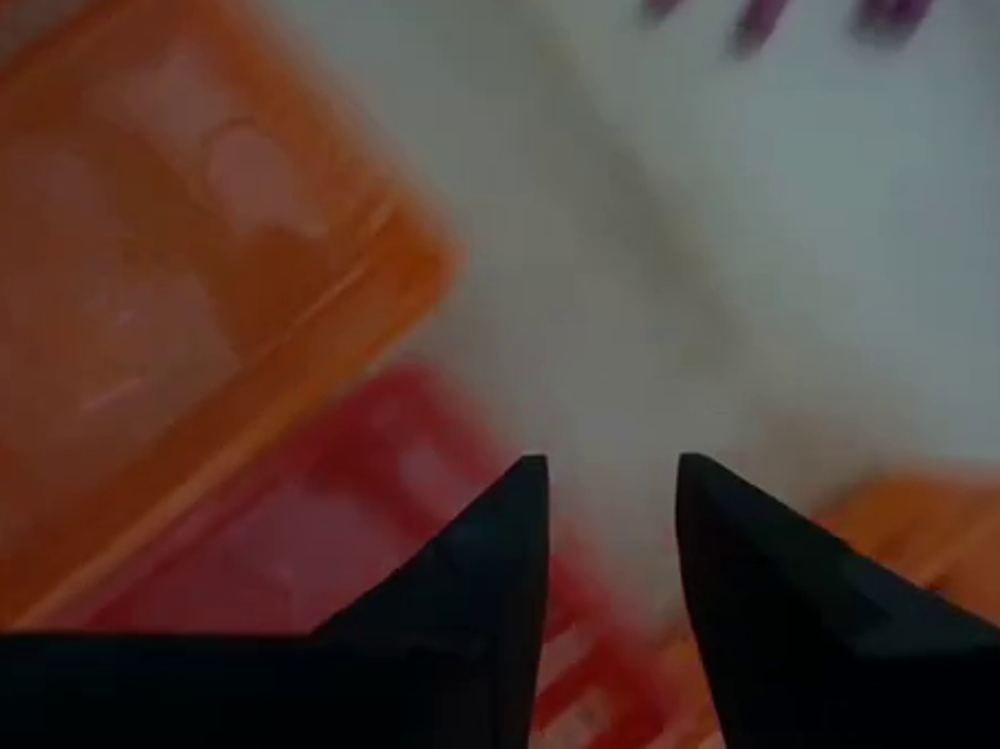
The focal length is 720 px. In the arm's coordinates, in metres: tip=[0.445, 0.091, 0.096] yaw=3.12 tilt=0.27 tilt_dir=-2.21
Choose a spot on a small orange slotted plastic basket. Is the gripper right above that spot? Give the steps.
Small orange slotted plastic basket: pixel (139, 254)
Spot straight below the gripper: (528, 371)
Gap right in the image ≈ -0.101 m
Gap up in the image ≈ 0.033 m
Image right, in the arm's axes = (cos(yaw), sin(yaw)) = (cos(3.12), sin(3.12)) = (-1.000, 0.022)
Image up, in the arm's axes = (-sin(yaw), cos(yaw)) = (-0.022, -1.000)
Move = gap right × image right + gap up × image up = -0.101 × (-1.000, 0.022) + 0.033 × (-0.022, -1.000) = (0.100, -0.035) m
Target = tip + move = (0.445, 0.091) + (0.100, -0.035) = (0.545, 0.056) m
Distance to move = √(0.100² + (-0.035)²) = 0.106 m
Lined up (within 0.02 m)? 0.106 ≥ 0.02, so no
